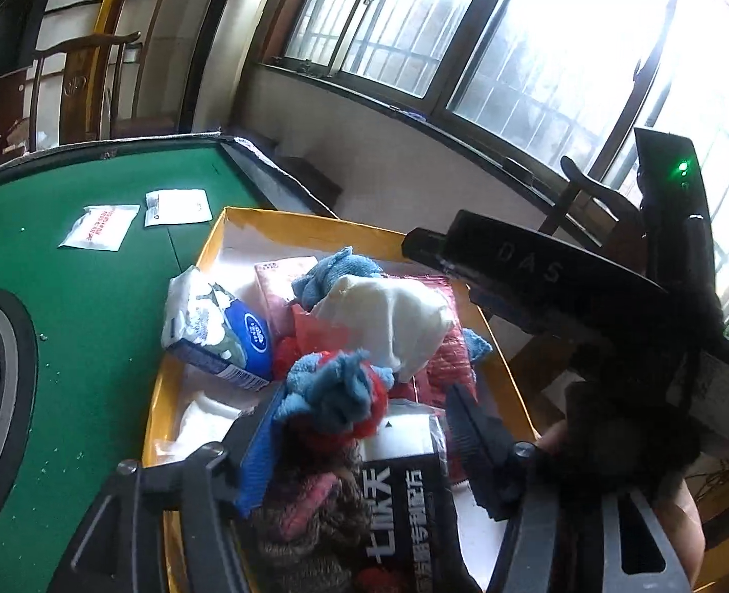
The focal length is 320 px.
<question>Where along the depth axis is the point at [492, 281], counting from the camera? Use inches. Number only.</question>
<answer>3.8</answer>
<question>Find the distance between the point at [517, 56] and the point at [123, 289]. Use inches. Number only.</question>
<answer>50.3</answer>
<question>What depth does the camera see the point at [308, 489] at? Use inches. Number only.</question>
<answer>4.2</answer>
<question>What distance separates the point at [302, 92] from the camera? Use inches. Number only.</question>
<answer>51.7</answer>
